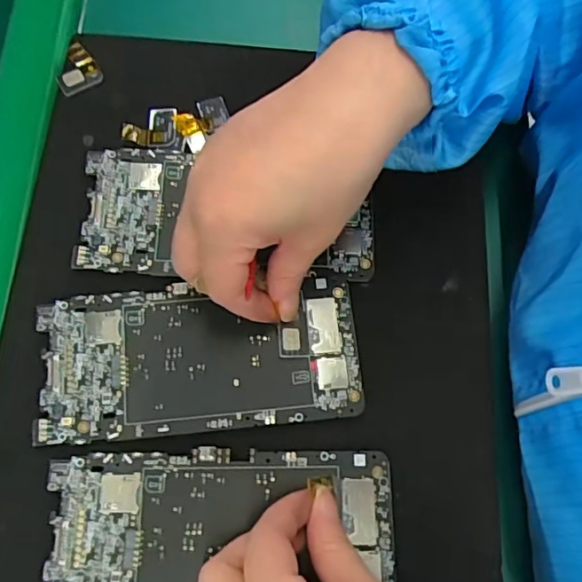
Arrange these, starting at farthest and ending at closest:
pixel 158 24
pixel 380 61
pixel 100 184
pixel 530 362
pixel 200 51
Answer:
pixel 158 24
pixel 200 51
pixel 100 184
pixel 530 362
pixel 380 61

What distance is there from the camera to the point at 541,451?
0.747ft

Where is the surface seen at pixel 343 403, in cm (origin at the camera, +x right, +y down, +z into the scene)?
(2.6, 5.5, 27.1)

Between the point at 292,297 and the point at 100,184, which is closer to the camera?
the point at 292,297

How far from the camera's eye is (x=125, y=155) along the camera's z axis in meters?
0.307

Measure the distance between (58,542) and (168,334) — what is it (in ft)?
0.341

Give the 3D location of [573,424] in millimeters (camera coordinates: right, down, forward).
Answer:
(106, 50, 206)

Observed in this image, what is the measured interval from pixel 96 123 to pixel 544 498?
0.981 feet

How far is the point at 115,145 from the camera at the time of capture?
308 millimetres

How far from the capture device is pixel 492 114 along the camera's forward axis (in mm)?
237

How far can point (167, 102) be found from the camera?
1.066 feet

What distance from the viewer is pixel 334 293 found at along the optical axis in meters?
0.287

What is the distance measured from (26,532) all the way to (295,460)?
0.409 feet

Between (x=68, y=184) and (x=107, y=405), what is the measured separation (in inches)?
4.95

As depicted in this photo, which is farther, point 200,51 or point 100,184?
point 200,51

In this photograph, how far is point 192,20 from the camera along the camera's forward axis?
0.429 metres

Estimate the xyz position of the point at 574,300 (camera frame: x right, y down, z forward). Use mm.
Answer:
(116, 4, 224)

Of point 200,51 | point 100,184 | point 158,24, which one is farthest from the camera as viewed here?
point 158,24

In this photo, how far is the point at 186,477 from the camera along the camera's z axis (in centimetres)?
25.7

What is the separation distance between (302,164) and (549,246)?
12.3 centimetres

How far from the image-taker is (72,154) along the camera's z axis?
313mm

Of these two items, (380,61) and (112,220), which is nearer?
(380,61)

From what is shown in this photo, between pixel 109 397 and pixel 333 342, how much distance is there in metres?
0.112
